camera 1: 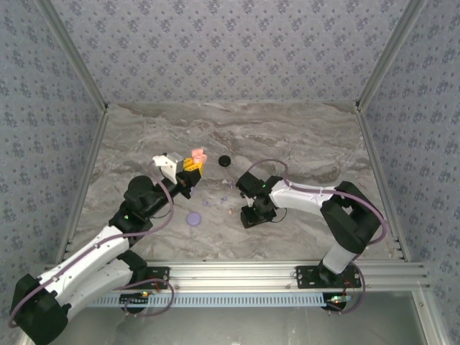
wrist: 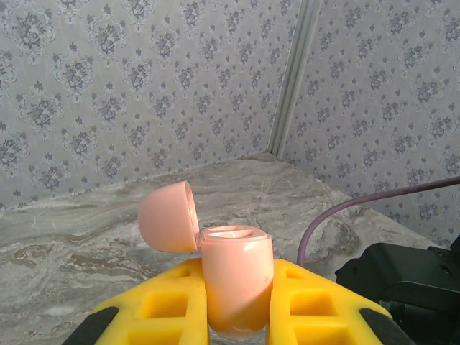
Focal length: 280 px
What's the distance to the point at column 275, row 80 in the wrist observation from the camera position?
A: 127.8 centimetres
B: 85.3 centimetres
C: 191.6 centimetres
B
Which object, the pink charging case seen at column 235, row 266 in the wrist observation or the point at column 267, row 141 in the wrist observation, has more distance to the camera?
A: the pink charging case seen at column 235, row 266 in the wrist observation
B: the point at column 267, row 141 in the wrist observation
B
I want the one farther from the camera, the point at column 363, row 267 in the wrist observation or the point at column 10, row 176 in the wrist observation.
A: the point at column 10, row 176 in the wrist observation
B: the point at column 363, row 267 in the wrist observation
A
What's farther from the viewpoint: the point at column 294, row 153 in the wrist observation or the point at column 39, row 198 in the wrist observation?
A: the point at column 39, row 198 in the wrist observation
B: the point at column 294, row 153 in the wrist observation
B
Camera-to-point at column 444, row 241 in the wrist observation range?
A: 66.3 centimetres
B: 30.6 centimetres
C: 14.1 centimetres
A
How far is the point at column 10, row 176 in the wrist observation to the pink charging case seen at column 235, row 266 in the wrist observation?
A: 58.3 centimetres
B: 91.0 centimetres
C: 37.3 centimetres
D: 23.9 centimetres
A
